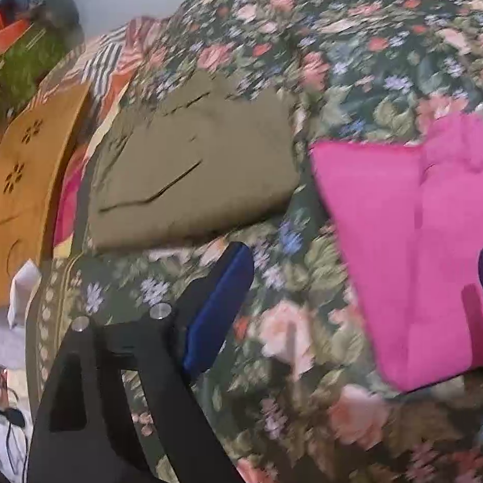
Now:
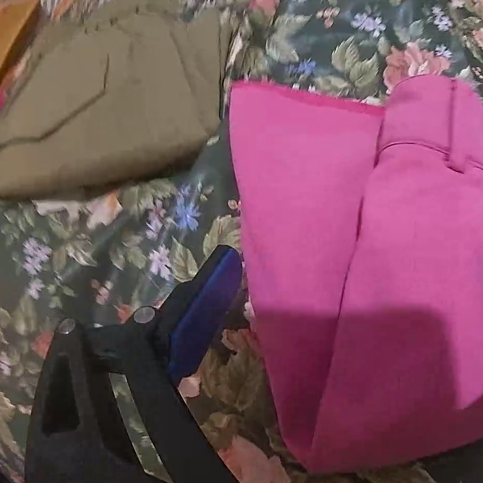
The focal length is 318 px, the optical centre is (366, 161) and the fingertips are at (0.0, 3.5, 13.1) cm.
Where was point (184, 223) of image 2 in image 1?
[288, 248]
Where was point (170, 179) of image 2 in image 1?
[268, 222]
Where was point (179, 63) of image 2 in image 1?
[259, 134]
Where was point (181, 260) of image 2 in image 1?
[289, 273]
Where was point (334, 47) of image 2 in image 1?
[375, 107]
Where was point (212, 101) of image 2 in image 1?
[288, 161]
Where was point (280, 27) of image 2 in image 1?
[330, 97]
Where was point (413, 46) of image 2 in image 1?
[435, 95]
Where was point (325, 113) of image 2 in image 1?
[381, 156]
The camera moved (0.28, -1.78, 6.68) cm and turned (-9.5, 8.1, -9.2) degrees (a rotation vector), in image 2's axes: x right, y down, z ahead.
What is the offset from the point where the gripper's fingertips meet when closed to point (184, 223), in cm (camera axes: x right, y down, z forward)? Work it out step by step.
Match in image 1: (288, 248)
Lens distortion: too large to triangulate
Depth ≈ 14.1 cm
Right of the camera ≈ -9.3 cm
Down from the camera ≈ 3.2 cm
From the fingertips = (right, down, depth) - fingertips = (-9.3, 3.2, 14.1) - (0.0, 3.5, 13.1) = (-9.3, -0.3, 1.0) cm
Is that point where the fingertips would close? no
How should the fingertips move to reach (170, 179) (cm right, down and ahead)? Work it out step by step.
Match in image 1: (268, 222)
Lens distortion: too large to triangulate
Depth ≈ 17.0 cm
Right of the camera ≈ -12.1 cm
Down from the camera ≈ 1.1 cm
From the fingertips = (right, down, depth) - fingertips = (-12.1, 1.1, 17.0) - (0.0, 3.5, 13.1) = (-12.1, -2.4, 3.9) cm
Is that point where the fingertips would close? no
